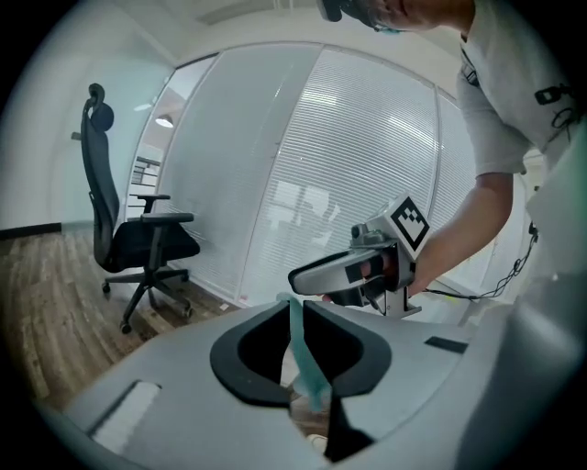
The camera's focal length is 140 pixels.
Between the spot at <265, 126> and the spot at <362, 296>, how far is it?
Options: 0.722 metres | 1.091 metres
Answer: 1.091 metres
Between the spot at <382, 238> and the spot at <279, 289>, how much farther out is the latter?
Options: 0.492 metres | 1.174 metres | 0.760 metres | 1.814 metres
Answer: 0.760 metres
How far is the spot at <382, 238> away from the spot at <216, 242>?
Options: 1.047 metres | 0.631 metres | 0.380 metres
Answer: 1.047 metres
